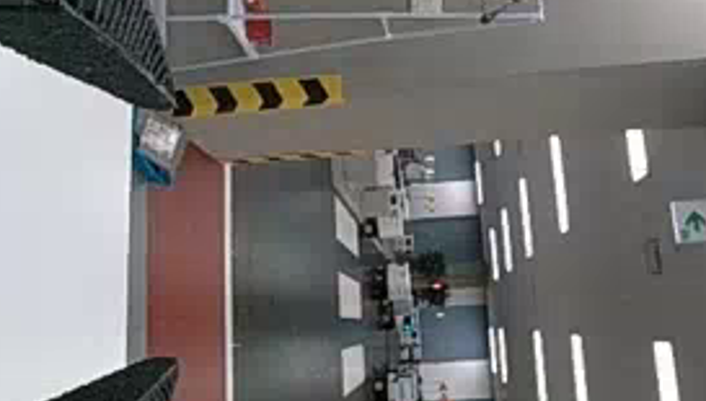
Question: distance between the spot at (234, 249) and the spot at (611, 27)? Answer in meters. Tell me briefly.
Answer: 2.40m

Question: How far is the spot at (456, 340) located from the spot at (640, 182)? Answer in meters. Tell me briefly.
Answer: Looks like 7.86m.

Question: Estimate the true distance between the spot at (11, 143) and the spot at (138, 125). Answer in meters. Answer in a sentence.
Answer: I'd say 1.81m.

